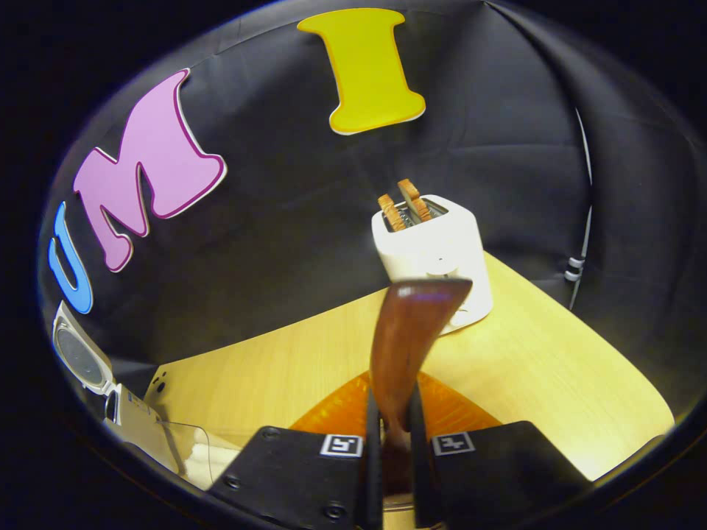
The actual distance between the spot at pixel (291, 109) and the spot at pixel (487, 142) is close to 319 millimeters.
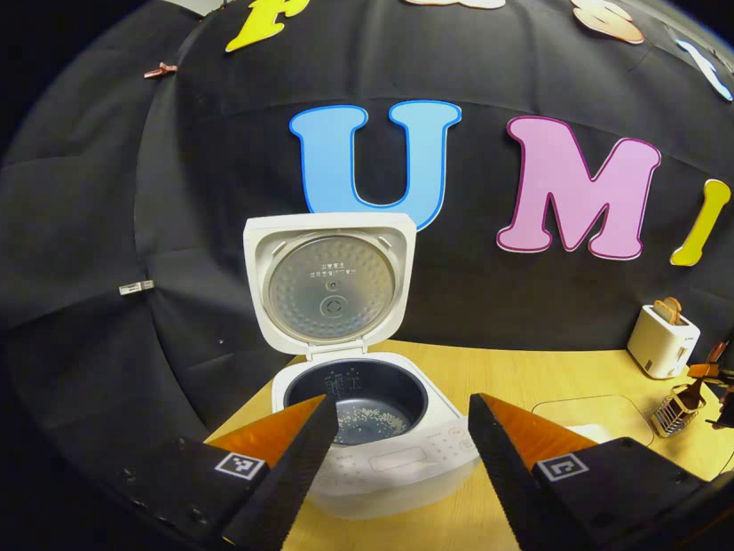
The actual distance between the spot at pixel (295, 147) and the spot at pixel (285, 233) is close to 289 millimeters.
